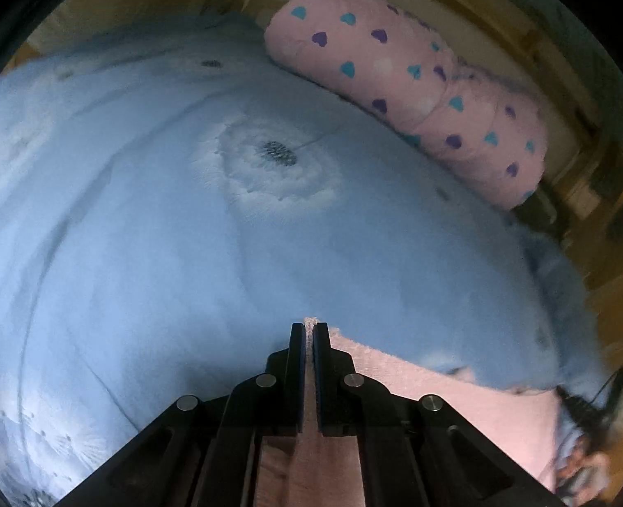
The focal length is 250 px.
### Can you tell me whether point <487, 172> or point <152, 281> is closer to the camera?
point <152, 281>

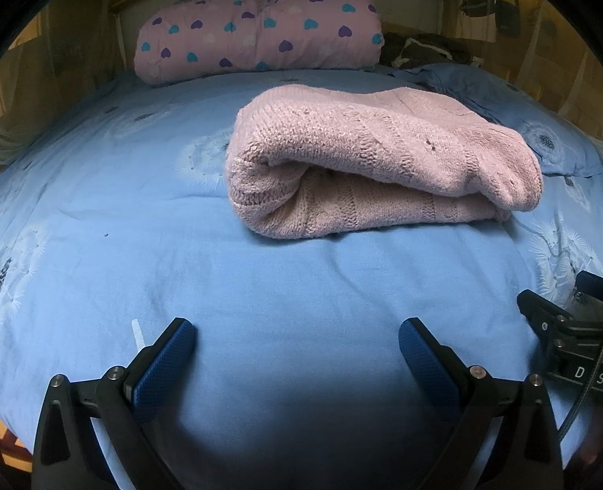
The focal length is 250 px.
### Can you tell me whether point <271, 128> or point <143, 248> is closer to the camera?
point <271, 128>

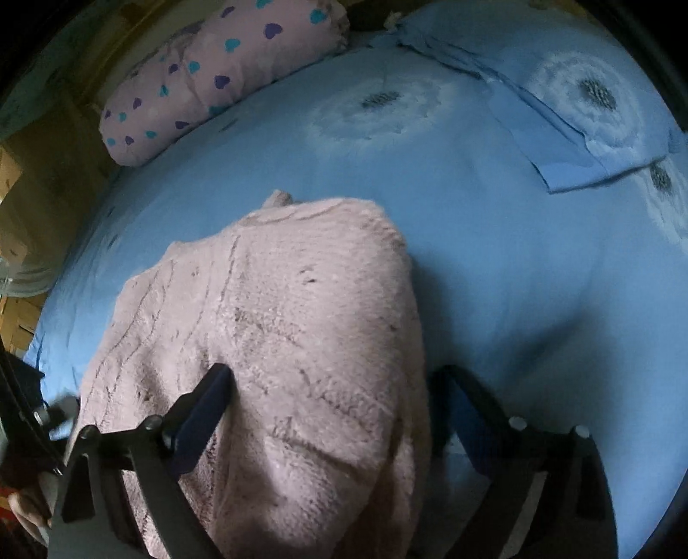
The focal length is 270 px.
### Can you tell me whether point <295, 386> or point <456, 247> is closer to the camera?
point <295, 386>

